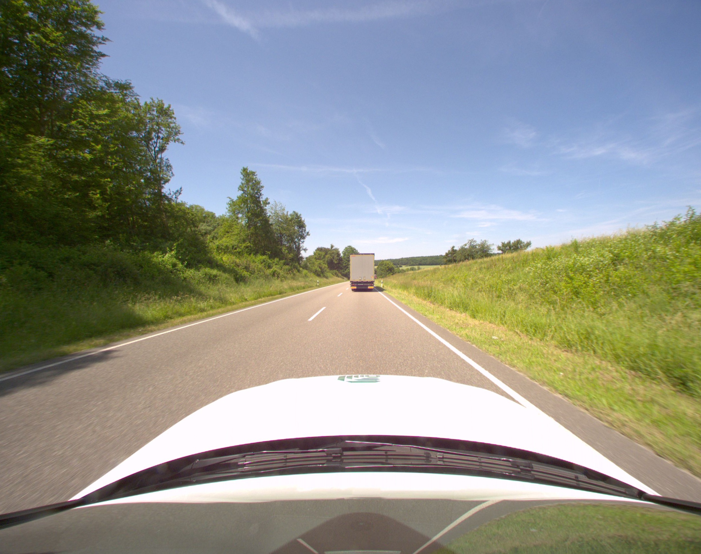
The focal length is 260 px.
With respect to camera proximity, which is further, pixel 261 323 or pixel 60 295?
pixel 60 295

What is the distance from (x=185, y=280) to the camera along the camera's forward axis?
60.3 ft

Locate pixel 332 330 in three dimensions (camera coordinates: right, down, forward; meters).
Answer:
(-0.66, 1.55, 7.42)

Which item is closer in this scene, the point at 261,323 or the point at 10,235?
the point at 261,323

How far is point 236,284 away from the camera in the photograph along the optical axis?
885 inches

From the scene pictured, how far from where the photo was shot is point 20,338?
6.21 metres

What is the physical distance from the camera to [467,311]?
10558 millimetres

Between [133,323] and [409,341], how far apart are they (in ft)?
31.2

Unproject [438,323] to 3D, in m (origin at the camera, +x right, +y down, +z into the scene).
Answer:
(2.64, 1.49, 8.30)

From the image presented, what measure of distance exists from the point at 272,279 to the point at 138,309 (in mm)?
22634

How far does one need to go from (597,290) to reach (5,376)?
13.1m

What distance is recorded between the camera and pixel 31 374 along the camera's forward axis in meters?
4.25

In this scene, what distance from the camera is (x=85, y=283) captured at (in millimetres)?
11606

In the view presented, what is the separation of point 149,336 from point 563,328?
9.98 m

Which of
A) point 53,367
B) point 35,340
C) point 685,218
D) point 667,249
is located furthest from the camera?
point 685,218

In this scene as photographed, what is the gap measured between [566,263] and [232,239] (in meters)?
43.7

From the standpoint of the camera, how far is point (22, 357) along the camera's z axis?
4.95 m

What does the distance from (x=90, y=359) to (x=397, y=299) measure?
1470 centimetres

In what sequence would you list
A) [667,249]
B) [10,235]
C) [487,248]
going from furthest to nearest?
[487,248]
[10,235]
[667,249]

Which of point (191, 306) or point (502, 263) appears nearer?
point (191, 306)

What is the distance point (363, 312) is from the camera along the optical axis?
1141cm

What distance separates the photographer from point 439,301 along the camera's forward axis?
14.5 metres

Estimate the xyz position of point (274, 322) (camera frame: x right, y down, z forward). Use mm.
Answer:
(-2739, 1588, 8918)
